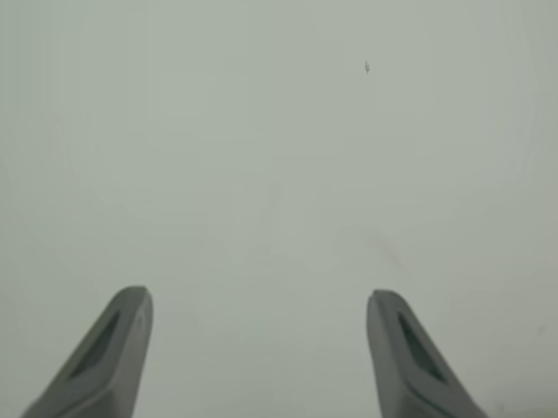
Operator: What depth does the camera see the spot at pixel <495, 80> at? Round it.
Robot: 0.49 m.
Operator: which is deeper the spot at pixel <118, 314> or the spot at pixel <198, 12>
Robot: The spot at pixel <198, 12>.
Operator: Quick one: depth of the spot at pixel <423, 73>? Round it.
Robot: 0.49 m.
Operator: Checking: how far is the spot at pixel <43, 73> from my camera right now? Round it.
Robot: 0.50 m.
